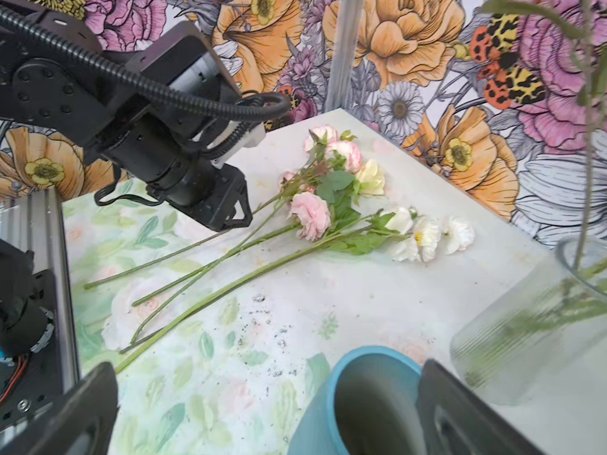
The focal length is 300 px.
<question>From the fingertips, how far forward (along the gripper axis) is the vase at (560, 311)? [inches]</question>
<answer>5.5</answer>
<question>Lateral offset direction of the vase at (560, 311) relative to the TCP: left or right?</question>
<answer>right</answer>
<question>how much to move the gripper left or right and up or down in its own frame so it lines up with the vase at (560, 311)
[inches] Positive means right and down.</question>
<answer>10.5, 4.5</answer>
